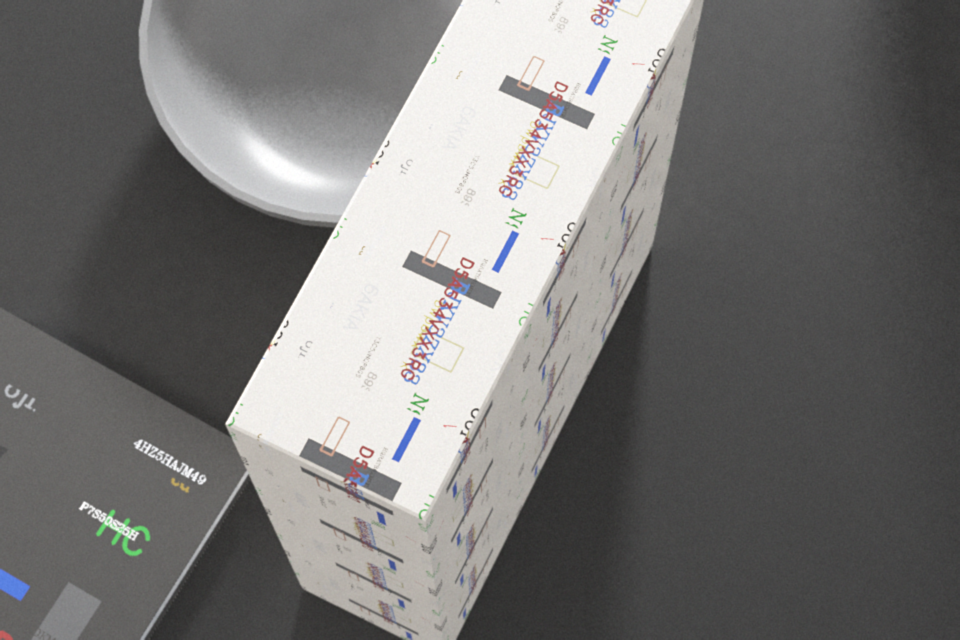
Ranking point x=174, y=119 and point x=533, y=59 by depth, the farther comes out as point x=174, y=119.
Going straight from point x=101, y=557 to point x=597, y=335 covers 0.192m.
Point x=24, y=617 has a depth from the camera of 0.668m.
